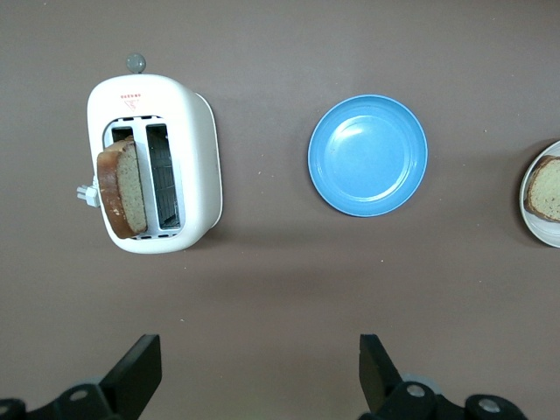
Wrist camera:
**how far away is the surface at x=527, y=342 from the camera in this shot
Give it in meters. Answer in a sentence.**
In this image, the depth of the surface at x=527, y=342 is roughly 0.649 m.

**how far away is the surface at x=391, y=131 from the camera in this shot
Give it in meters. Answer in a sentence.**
In this image, the depth of the surface at x=391, y=131 is roughly 0.564 m.

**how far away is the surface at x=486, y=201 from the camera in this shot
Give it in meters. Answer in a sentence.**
In this image, the depth of the surface at x=486, y=201 is roughly 0.599 m.

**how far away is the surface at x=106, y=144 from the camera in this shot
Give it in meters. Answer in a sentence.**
In this image, the depth of the surface at x=106, y=144 is roughly 0.410 m.

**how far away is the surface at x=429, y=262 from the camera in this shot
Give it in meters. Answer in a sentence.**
In this image, the depth of the surface at x=429, y=262 is roughly 0.615 m.

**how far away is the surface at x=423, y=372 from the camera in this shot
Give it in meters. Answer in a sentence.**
In this image, the depth of the surface at x=423, y=372 is roughly 0.655 m.

